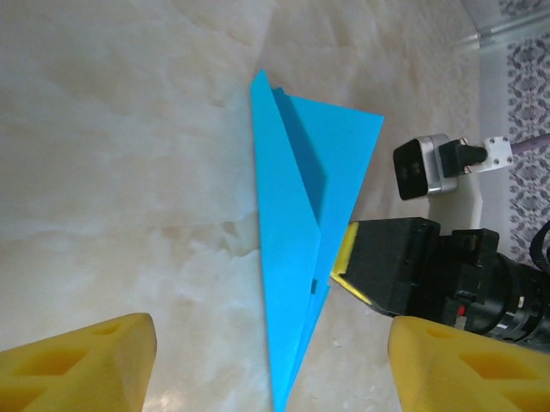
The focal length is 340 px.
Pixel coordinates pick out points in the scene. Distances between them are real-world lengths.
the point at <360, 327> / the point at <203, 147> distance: 212 mm
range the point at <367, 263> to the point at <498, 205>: 618 mm
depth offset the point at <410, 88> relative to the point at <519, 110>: -274 mm
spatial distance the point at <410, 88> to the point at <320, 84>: 190 mm
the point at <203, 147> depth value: 180 mm
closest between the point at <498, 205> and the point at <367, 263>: the point at <367, 263>
